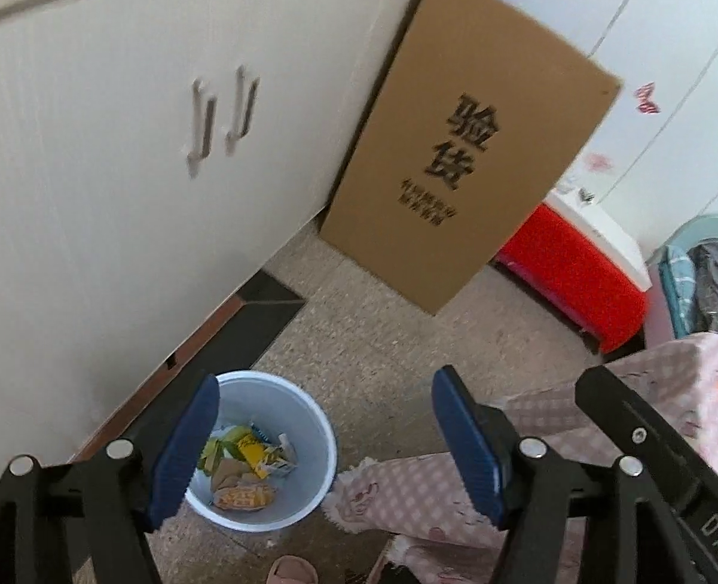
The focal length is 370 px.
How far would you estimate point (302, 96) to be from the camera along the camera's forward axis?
20.10 inches

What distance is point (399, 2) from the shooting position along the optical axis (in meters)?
0.549

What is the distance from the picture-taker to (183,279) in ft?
1.785

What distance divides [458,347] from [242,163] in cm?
82.5

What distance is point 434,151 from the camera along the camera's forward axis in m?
0.782

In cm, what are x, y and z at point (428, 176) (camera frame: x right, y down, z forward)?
(16.9, -26.9, 83.2)

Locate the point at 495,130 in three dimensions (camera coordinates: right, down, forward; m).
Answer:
(0.294, -0.333, 0.686)

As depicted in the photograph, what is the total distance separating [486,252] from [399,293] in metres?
0.311

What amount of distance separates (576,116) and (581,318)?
36.26 inches

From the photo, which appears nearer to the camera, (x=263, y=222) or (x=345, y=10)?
(x=345, y=10)

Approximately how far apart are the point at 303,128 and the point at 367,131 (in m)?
0.271

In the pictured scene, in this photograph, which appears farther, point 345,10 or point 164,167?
point 345,10

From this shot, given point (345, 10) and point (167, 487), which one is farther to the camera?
point (345, 10)

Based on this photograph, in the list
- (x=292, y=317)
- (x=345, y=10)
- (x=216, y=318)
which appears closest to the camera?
(x=345, y=10)

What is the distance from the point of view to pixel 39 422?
1.119 ft

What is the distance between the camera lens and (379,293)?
107.7 centimetres

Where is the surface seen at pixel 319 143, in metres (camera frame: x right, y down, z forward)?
(-0.077, -0.303, 0.711)

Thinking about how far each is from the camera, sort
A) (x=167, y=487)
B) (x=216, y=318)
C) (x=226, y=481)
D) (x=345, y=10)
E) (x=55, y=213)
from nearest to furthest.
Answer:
(x=167, y=487), (x=55, y=213), (x=345, y=10), (x=226, y=481), (x=216, y=318)

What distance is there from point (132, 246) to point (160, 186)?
7.9 cm

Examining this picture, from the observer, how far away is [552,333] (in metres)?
1.279

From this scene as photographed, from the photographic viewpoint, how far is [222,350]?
807 millimetres

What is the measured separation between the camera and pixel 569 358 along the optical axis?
1.242 meters

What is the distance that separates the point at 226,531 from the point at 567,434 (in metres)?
0.638
